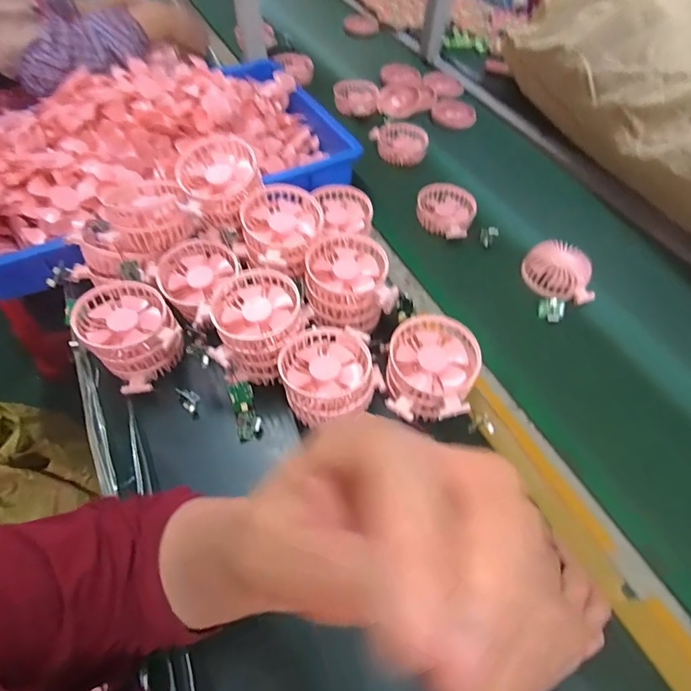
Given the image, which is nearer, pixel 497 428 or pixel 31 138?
pixel 497 428

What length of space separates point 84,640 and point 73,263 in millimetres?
427

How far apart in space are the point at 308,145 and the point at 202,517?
0.63 meters

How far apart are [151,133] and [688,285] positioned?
871mm

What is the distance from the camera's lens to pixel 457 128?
87.6cm

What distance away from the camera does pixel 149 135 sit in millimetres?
599

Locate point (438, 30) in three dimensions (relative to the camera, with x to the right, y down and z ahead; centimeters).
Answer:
(21.5, -72.7, 95.7)

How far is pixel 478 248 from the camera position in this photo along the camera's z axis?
838 mm

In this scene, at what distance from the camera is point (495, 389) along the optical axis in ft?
1.54

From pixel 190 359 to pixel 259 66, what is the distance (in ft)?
2.06

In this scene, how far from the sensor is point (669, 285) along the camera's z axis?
2.250 ft

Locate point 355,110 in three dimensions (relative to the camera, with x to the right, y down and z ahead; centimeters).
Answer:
(1.9, -46.4, 82.0)

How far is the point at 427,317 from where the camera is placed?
1.486ft

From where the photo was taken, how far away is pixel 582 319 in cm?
75.7

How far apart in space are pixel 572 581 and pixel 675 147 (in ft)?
2.10

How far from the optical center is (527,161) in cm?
84.8

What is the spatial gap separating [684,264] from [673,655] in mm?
607

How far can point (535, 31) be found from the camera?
84.3cm

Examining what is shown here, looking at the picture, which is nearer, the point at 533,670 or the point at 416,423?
the point at 533,670

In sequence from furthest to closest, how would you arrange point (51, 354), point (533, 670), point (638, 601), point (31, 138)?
point (51, 354), point (31, 138), point (638, 601), point (533, 670)

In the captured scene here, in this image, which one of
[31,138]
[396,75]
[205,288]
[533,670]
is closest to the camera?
[533,670]

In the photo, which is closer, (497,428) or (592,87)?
(497,428)

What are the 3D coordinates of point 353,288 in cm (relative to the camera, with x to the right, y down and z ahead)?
(0.8, -6.3, 45.4)
